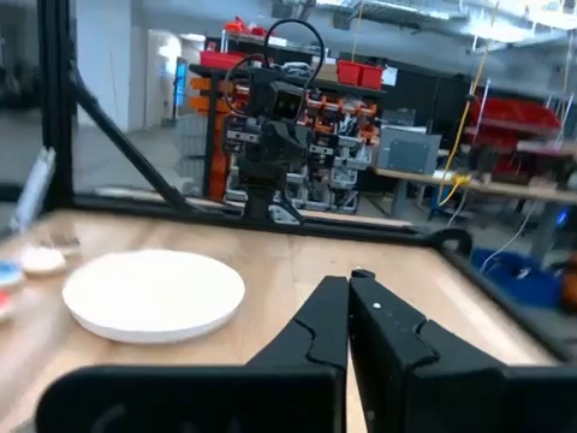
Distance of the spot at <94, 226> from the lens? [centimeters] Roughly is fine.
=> Looks like 65 cm.
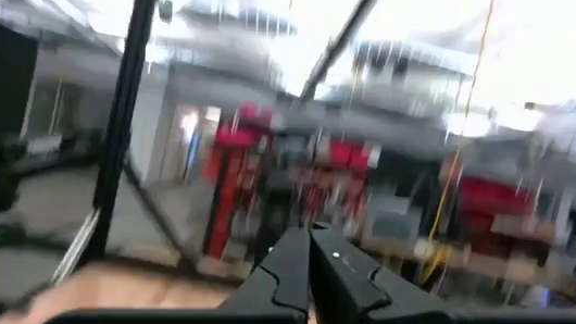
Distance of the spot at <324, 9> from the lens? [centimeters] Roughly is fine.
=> Looks like 357 cm.
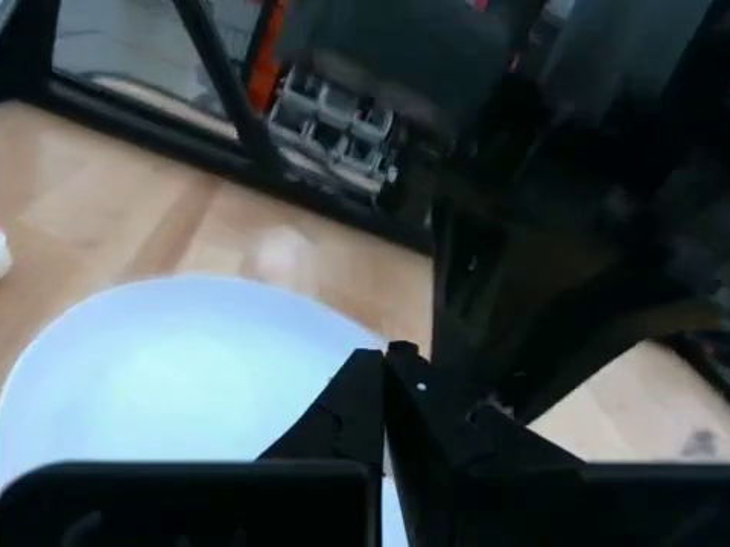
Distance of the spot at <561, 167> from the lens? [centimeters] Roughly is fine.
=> Looks like 11 cm.
